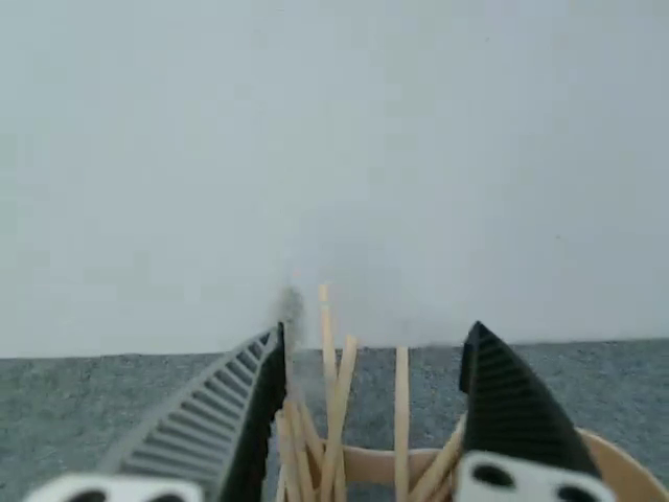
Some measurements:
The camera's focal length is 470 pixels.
For point (559,379) and point (605,36), whose distance to the camera is larger?
point (559,379)
For point (56,278) and point (666,326), whose distance to the camera is larger?
point (666,326)
For point (89,78) and point (543,203), whose distance to the camera is larger?
point (543,203)
the depth at point (356,147) in millimetres? Leave out the unit.
362
From point (56,278), how far is point (543,203) in millimetres? Leave out the unit.
417
How far is point (559,379) located from point (356,147) in millimetres? Leave out the unit.
309
